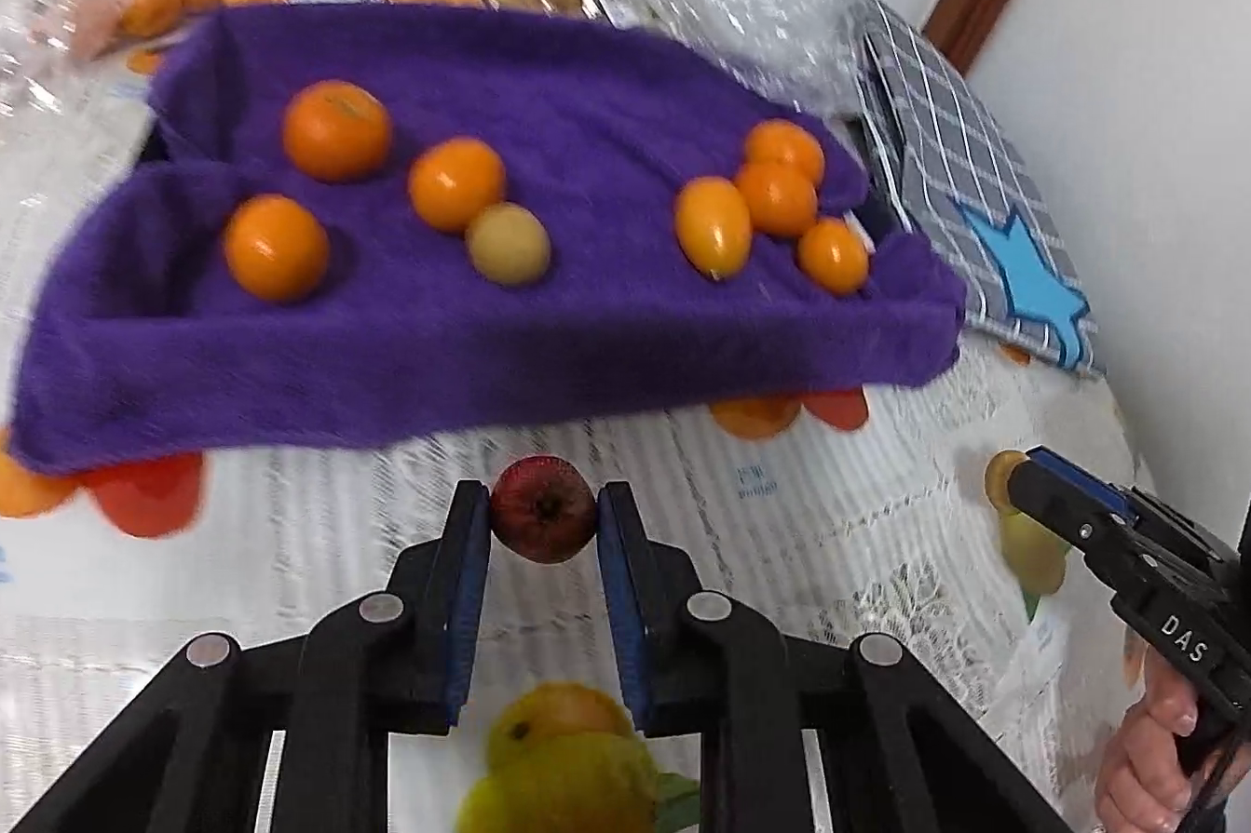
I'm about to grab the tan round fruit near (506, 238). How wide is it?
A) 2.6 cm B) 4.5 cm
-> A)
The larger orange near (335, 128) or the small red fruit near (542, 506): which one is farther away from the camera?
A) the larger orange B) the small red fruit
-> A)
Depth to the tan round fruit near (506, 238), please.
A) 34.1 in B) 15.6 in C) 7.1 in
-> C)
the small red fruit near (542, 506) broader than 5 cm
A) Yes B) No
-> B)
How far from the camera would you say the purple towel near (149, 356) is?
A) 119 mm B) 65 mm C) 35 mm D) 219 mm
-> A)
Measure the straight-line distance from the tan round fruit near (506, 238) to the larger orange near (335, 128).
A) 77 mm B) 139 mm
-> A)
